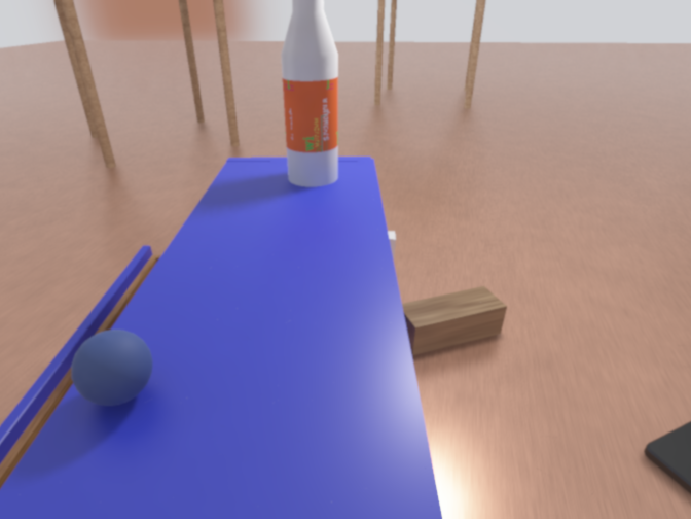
Depth reading at the surface at x=132, y=428? Roughly is fine.
Answer: approx. 23 cm
How far does the ball at x=111, y=368 lie from the point of view of this shot? Roughly is fine.
Answer: approx. 22 cm
the camera and the block at x=452, y=319 less than 88 cm apart? Reply YES or NO.
Answer: YES
For the log: distance between the ball at x=111, y=368 and the surface at x=551, y=105? Roughly is fine.
Answer: approx. 210 cm
need distance the surface at x=193, y=415 to the block at x=452, y=319
Roughly is fine.
Answer: approx. 43 cm
Need depth of the surface at x=2, y=407 from the camera. Roughly is fine.
Answer: approx. 52 cm
